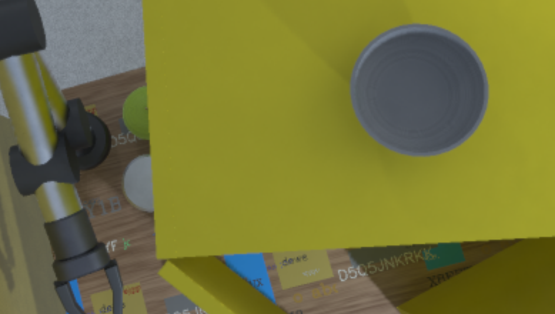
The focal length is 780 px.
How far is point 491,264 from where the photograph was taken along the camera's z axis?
3.697 ft

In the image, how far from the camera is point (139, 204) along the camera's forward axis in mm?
1129

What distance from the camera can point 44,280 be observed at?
128.8cm

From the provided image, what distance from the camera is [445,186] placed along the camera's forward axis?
660 millimetres

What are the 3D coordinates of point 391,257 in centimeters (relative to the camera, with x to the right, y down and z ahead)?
(16.2, 14.5, 117.7)

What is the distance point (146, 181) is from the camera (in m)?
1.132

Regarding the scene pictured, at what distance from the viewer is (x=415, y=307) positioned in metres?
1.101

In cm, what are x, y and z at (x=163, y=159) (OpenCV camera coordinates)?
(-9.6, 0.2, 64.9)

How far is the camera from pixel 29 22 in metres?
0.805

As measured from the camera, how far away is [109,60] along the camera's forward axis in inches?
79.19

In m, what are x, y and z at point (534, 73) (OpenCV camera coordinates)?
(0.207, -0.069, 0.671)

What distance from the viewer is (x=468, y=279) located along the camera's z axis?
1111mm
